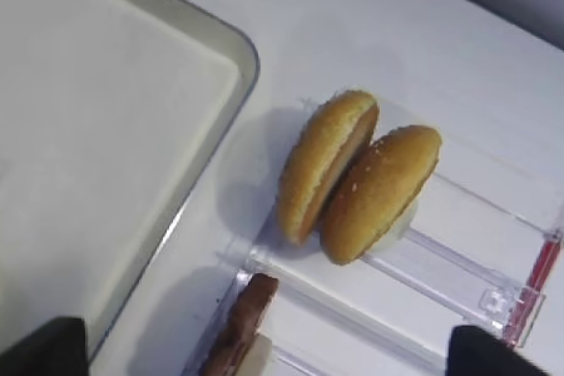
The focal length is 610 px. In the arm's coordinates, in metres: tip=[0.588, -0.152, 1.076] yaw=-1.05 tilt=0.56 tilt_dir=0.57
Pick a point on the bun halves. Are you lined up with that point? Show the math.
Bun halves: at (356, 189)
Where the gripper would land: (282, 344)
Offset right in the picture ≈ 0.039 m
Offset up in the picture ≈ 0.080 m
Picture right, in the arm's axes = (cos(yaw), sin(yaw)) = (cos(-1.05), sin(-1.05)) = (0.498, -0.867)
Picture up, in the arm's axes = (-sin(yaw), cos(yaw)) = (0.867, 0.498)
Move = offset right * picture right + offset up * picture up = 0.039 * (0.498, -0.867) + 0.080 * (0.867, 0.498) = (0.089, 0.006) m
Goal = tip + move = (0.588, -0.152) + (0.089, 0.006) = (0.677, -0.146) m
Distance to move = sqrt(0.089^2 + 0.006^2) = 0.089 m
Lined up (within 0.02 m)? 0.089 >= 0.02, so no
